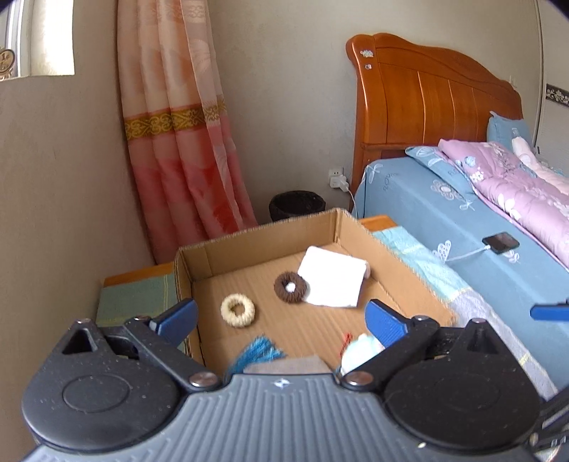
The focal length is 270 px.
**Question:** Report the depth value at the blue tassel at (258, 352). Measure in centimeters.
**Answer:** Roughly 26 cm from the viewpoint.

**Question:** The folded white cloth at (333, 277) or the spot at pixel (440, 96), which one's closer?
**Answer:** The folded white cloth at (333, 277) is closer to the camera.

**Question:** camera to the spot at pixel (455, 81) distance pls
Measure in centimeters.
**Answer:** Estimated at 110 cm.

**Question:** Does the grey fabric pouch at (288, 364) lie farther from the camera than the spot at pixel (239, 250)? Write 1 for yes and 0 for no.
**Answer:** 0

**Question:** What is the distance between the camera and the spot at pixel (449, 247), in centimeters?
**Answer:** Depth: 74 cm.

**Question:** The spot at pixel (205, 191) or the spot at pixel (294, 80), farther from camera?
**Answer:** Farther: the spot at pixel (294, 80)

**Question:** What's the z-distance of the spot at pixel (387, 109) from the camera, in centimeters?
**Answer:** The spot at pixel (387, 109) sits about 105 cm away.

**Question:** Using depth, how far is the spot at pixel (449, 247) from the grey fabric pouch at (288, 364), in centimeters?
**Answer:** 73 cm

